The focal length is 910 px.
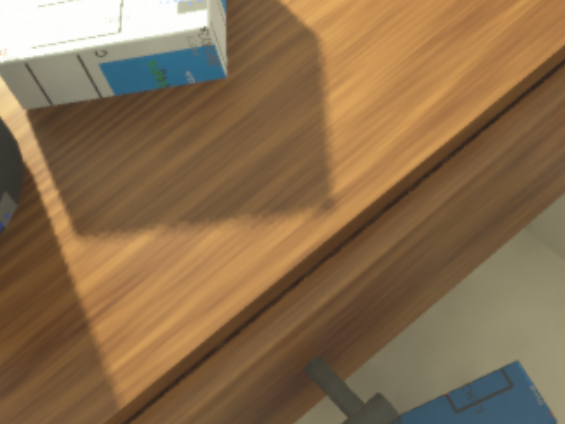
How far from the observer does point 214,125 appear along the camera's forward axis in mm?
344

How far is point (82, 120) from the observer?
0.358 m

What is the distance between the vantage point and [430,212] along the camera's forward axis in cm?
32.2

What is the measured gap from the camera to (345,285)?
12.36 inches

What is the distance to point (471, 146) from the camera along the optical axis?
0.332 metres

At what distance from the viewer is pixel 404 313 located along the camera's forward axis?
36.8cm
